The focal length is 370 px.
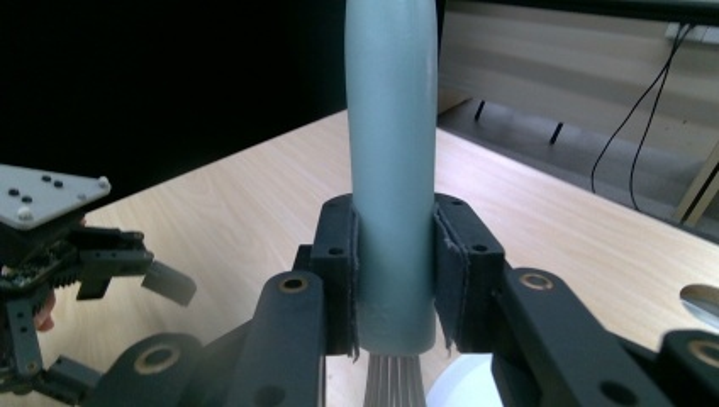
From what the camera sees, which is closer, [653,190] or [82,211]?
[82,211]

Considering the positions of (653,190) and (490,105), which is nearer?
(653,190)

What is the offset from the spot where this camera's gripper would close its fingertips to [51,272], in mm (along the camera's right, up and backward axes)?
(-206, -38, -123)

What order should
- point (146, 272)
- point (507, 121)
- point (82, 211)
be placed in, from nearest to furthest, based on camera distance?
point (82, 211) < point (146, 272) < point (507, 121)

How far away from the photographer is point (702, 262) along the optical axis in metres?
0.346

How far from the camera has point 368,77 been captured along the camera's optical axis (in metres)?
0.085

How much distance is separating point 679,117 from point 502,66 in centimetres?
63.9

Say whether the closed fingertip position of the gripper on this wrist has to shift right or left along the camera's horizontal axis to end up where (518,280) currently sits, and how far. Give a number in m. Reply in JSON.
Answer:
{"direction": "right", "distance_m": 0.022}

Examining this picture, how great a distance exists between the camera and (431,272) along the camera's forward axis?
0.319 ft

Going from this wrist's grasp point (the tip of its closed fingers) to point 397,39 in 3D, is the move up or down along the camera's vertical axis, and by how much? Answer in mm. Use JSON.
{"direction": "up", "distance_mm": 43}

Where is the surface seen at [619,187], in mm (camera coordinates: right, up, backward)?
(1084, 65, -1520)

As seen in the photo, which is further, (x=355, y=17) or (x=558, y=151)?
(x=558, y=151)

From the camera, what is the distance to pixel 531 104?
1.524 metres

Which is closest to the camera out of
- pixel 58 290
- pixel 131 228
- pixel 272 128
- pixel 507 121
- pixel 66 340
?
pixel 66 340

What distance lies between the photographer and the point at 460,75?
67.67 inches

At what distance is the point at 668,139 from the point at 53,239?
1.578 meters

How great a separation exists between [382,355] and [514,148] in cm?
193.9

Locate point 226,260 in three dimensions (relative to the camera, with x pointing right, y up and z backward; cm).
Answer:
(-14.2, -6.1, -39.3)

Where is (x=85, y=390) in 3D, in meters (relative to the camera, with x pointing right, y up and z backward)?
(-0.149, -0.103, -0.200)

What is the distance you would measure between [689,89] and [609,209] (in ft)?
3.498

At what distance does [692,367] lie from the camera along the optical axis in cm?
5.4

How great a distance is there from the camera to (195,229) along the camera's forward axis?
0.439m

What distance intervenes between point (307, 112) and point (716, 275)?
1.426 meters

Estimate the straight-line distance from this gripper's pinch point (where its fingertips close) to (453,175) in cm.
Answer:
39.9

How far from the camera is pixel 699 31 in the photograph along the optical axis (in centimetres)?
104.7

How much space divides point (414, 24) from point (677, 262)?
40.7 cm

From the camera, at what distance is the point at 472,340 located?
81 millimetres
